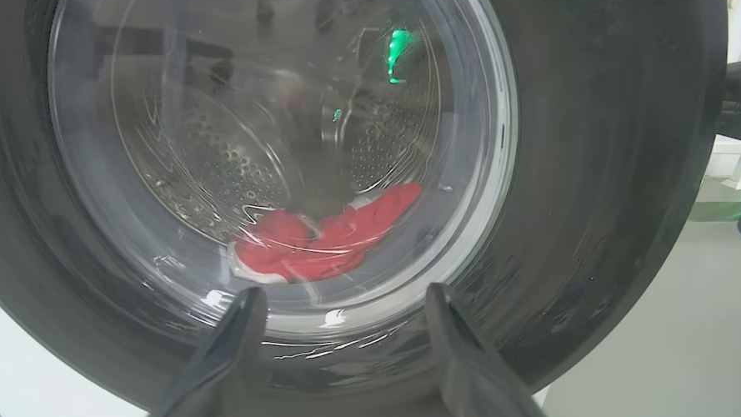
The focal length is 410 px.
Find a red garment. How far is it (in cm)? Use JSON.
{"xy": [272, 250], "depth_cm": 41.0}
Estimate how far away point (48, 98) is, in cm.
28.5
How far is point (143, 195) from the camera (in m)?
0.353
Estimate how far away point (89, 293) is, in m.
0.330
